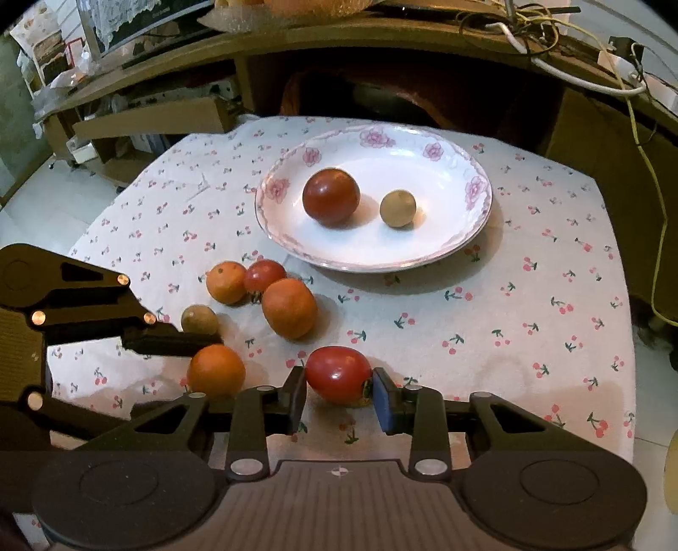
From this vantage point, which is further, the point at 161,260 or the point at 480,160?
the point at 480,160

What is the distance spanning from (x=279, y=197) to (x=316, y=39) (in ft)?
0.659

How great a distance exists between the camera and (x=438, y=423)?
7.7 cm

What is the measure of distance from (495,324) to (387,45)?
301 millimetres

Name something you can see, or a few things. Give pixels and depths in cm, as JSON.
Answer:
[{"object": "dark red tomato", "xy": [332, 196], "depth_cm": 21.5}, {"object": "glossy red tomato", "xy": [338, 373], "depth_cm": 13.8}, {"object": "dull tan-brown round fruit", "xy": [397, 209], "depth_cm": 21.5}, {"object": "small red tomato", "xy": [265, 276], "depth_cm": 19.8}]

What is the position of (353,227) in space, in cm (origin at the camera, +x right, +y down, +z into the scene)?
(0.9, -5.4, 23.6)

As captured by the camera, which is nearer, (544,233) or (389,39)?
(544,233)

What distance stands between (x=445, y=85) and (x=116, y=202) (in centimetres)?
45.8

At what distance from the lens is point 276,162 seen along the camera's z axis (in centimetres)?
25.3

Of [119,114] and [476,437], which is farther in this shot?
[119,114]

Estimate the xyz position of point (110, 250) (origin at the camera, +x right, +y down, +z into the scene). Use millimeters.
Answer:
(-249, -52, 270)

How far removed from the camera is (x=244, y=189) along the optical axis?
11.51 inches

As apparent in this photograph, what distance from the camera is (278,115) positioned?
0.412 metres

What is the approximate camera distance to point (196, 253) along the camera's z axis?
25.1 cm

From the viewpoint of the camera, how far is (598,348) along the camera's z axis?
15.9 cm

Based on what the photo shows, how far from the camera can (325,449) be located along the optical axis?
0.154 meters

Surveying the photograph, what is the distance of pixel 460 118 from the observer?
1.109ft

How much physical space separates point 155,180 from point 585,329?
0.470m
